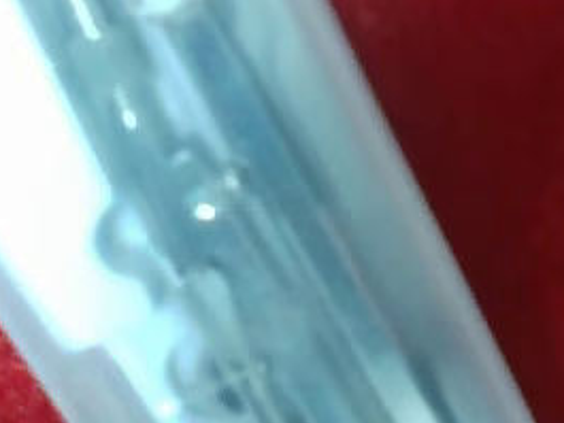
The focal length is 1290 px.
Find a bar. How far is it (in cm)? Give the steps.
Location: (158, 215)
Edges: (14, 344), (400, 155)
Span in pixels = √((400 − 14)² + (344 − 155)²) = 430 px
Real span ≈ 3.8 cm
Distance = focal length × real span / span in pixels = 1290 × 3.8 / 430 = 11.4 cm
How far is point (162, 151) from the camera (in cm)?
10.5
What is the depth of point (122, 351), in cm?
11.2
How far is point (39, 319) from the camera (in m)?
0.112
